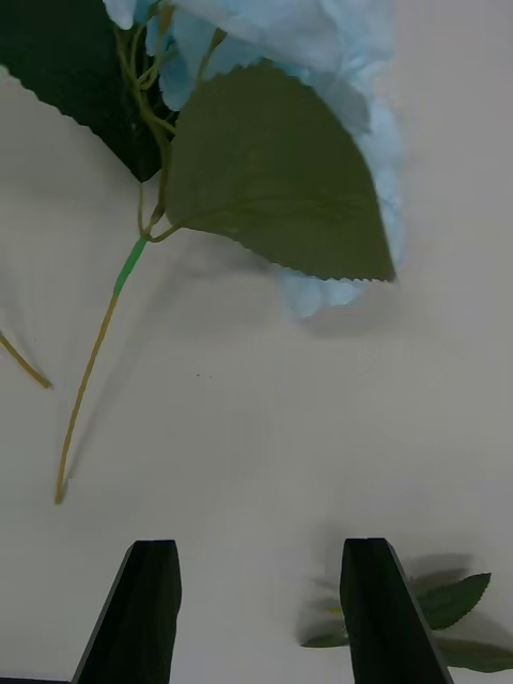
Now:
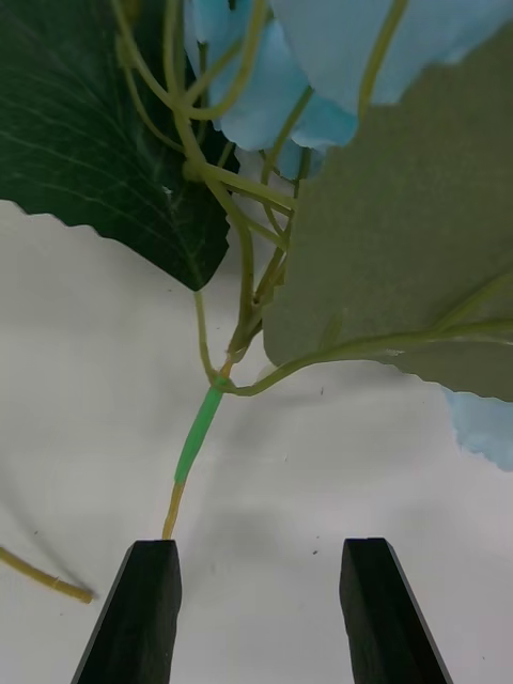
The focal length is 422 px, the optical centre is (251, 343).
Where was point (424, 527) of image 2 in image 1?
[264, 371]
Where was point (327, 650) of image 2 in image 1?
[194, 450]
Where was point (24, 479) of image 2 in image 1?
[21, 296]
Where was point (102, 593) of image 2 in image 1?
[56, 384]
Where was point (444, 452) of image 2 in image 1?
[280, 322]
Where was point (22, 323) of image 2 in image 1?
[40, 195]
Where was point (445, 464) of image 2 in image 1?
[280, 330]
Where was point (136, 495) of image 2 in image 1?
[89, 318]
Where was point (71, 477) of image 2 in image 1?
[51, 300]
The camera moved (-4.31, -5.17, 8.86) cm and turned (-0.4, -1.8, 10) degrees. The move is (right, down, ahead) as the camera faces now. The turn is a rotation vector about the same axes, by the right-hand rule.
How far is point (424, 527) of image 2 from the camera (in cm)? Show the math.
Match in image 1: (264, 371)
Lens distortion: small
Without the rotation = (264, 371) rotated by (0.4, 1.8, -10) degrees = (282, 364)
Disparity in y = 364 - 527 = -163 px
Pixels from centre = 364 - 343 = 21 px
Depth = (focal length · move down - pixels from centre · move ahead) / disparity = (422 · (-5.17) - 21 · 8.86) / (-163) = (-2181.74 - 186.06) / (-163) = -2367.8 / (-163) = 14.5 cm
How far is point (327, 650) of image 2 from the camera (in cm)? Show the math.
Match in image 1: (194, 450)
Lens distortion: small
Without the rotation = (194, 450) rotated by (0.4, 1.8, -10) degrees = (227, 454)
Disparity in y = 454 - 650 = -196 px
Pixels from centre = 454 - 343 = 111 px
Depth = (focal length · move down - pixels from centre · move ahead) / disparity = (422 · (-5.17) - 111 · 8.86) / (-196) = (-2181.74 - 983.46) / (-196) = -3165.2 / (-196) = 16.1 cm
